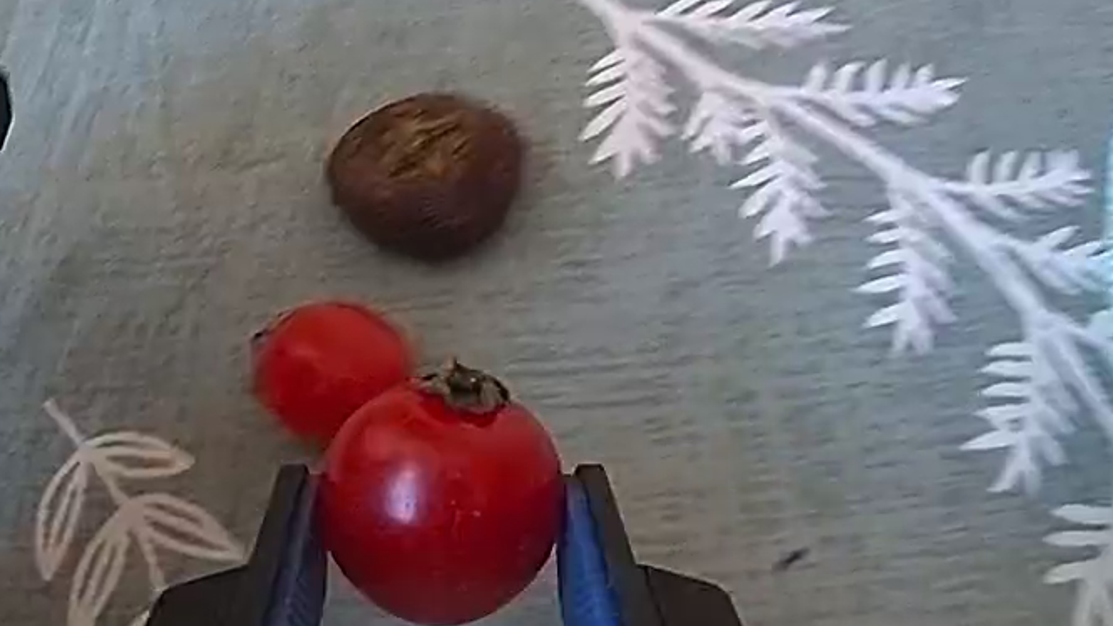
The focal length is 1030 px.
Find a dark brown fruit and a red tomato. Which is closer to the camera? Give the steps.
Dark brown fruit: at (420, 176), depth ~ 20.7 cm
Red tomato: at (439, 507), depth ~ 11.1 cm
Comparison: 11.1 < 20.7
Closer: red tomato
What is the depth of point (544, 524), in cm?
11.6
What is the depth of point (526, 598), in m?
0.165
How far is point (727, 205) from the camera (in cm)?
21.7
